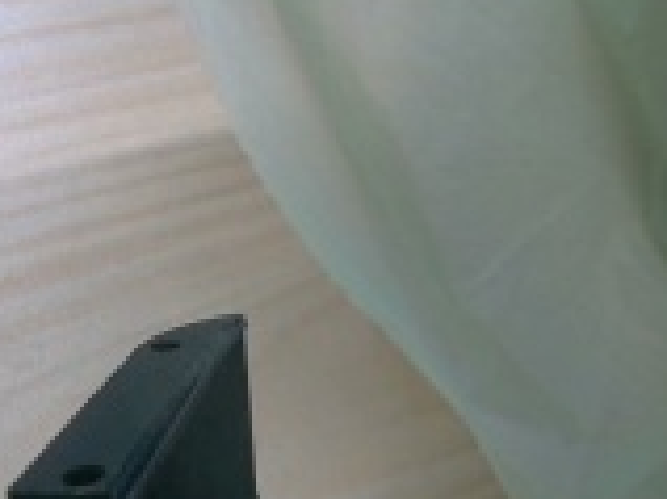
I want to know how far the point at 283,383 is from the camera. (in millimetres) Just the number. 166
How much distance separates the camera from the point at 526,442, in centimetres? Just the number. 12.3
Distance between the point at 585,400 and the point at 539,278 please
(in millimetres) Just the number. 19
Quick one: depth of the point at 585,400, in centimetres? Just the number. 13.0
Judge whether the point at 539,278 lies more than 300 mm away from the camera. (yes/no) no
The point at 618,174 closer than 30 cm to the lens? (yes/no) yes
